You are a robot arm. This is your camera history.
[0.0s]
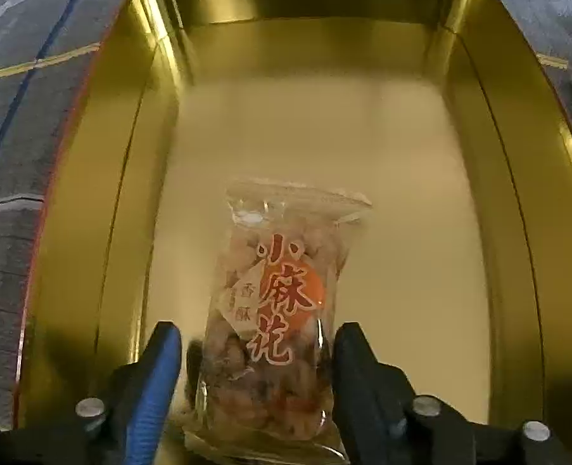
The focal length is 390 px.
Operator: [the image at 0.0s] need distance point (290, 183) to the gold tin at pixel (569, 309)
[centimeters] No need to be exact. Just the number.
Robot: 12
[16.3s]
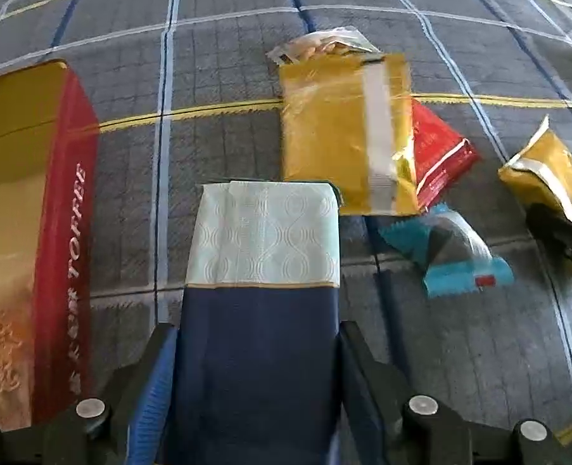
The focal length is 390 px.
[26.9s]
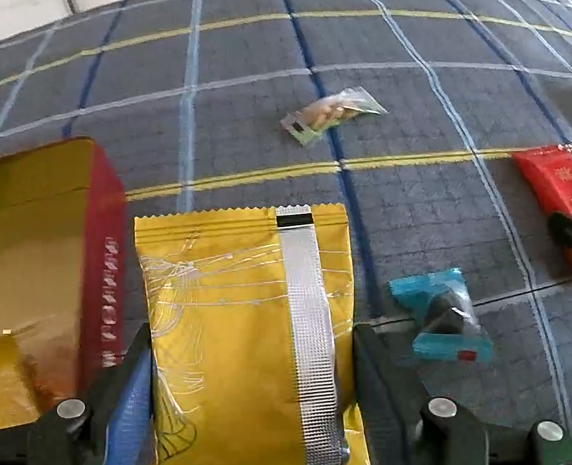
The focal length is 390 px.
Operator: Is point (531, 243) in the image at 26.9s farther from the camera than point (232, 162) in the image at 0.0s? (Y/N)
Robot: Y
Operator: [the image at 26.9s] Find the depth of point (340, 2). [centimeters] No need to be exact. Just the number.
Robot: 39
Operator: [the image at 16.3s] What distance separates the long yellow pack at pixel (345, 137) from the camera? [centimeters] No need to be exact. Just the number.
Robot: 18
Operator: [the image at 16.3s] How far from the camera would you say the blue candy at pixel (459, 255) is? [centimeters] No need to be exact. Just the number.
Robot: 16
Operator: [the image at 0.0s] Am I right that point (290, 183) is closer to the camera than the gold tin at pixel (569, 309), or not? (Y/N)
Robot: N
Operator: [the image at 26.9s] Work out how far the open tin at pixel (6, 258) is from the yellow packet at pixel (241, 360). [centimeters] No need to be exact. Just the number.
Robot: 22
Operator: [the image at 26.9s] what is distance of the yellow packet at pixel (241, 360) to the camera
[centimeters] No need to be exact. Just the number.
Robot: 10
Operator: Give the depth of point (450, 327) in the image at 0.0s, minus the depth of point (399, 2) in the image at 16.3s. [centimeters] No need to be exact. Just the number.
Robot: -16
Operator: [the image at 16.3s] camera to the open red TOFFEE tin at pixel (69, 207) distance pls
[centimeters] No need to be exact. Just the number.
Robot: 16
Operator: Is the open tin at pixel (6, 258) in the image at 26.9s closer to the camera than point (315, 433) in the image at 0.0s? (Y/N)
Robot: N
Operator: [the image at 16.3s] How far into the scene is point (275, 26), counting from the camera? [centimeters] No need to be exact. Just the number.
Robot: 27
